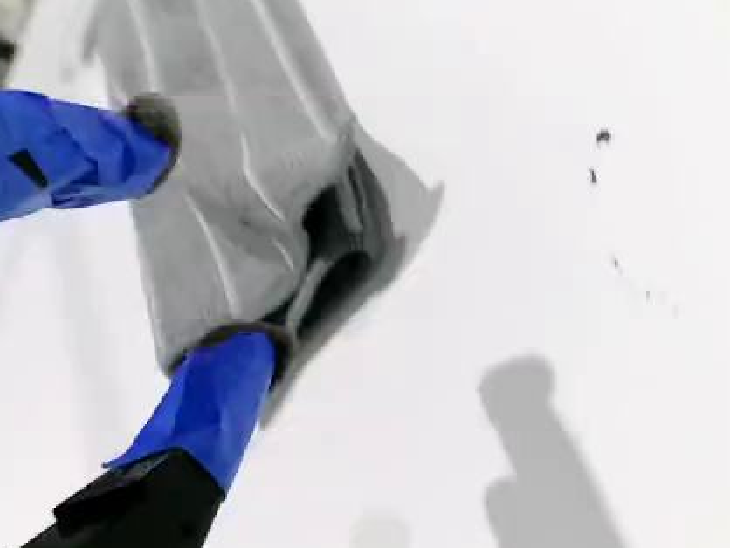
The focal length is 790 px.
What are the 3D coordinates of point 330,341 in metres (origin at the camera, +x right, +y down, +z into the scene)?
(-0.011, 0.022, 0.254)

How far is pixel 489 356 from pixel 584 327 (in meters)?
0.028

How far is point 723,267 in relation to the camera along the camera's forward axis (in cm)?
15.8

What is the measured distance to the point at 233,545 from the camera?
0.269m

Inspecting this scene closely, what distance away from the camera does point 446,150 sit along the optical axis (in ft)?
0.750

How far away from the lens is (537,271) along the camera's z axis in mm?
193

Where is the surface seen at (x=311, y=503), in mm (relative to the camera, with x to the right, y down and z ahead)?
(-16, 70, 241)

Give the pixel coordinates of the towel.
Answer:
[219,39]

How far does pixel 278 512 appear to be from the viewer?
25.3 centimetres

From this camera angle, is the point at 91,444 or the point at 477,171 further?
the point at 91,444

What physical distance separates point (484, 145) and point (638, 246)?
0.192ft

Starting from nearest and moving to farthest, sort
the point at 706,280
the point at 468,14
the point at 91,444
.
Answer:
the point at 706,280, the point at 468,14, the point at 91,444

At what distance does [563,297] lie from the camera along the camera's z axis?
0.185m

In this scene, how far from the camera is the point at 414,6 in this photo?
25.6cm

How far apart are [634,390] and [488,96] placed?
94mm

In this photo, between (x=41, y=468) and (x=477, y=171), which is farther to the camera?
(x=41, y=468)

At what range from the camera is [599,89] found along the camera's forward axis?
0.191m

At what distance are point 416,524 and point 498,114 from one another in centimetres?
11.0
